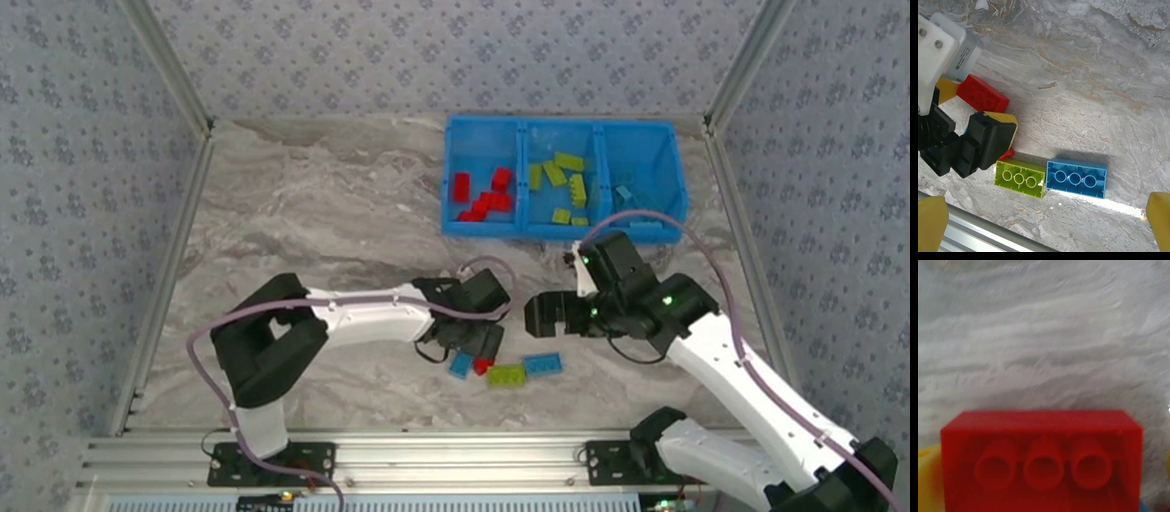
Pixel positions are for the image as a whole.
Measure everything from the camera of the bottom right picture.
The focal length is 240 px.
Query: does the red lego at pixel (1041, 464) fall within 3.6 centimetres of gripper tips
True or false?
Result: true
